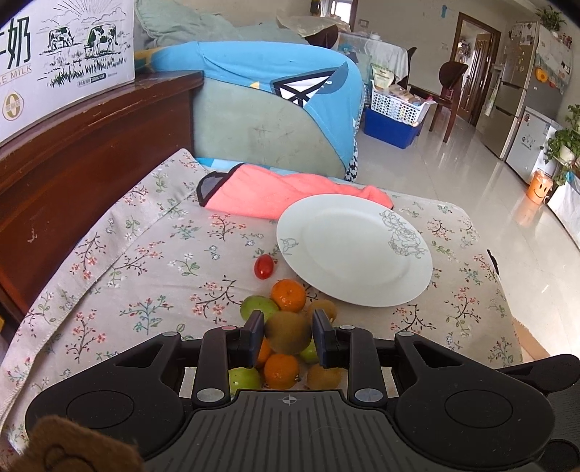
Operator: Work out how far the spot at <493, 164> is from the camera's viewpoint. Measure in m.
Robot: 1.99 m
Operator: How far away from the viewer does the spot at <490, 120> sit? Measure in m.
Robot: 2.33 m
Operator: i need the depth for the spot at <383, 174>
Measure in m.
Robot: 1.30 m
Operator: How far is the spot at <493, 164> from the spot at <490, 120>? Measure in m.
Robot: 0.94 m
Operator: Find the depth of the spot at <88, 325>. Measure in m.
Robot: 0.21 m
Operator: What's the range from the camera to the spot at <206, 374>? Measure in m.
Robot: 0.07 m
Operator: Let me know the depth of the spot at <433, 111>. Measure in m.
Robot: 2.25 m
